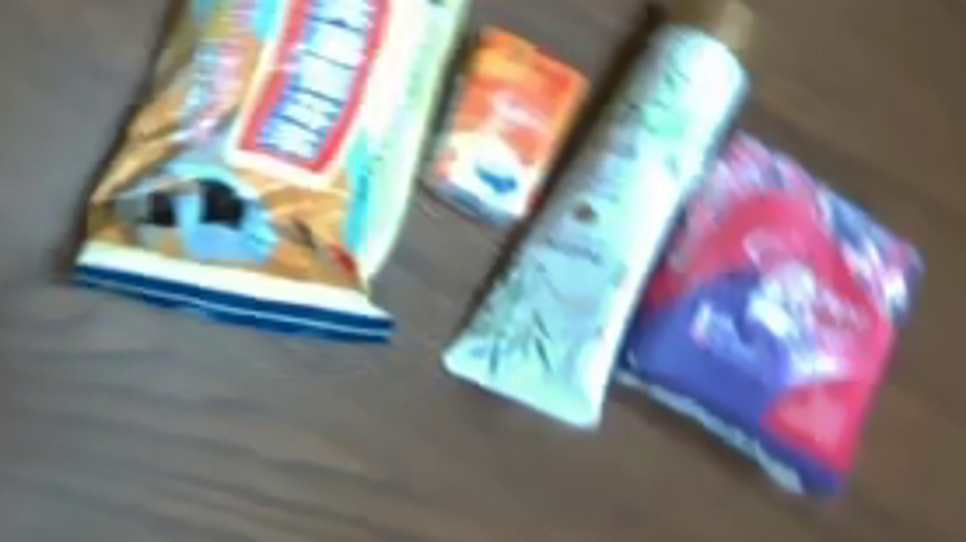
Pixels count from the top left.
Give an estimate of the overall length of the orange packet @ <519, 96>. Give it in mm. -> 78
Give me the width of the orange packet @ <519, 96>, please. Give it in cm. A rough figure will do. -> 5
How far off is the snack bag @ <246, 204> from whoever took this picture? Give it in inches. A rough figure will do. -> 19
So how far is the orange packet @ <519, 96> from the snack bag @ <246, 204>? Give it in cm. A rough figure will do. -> 13
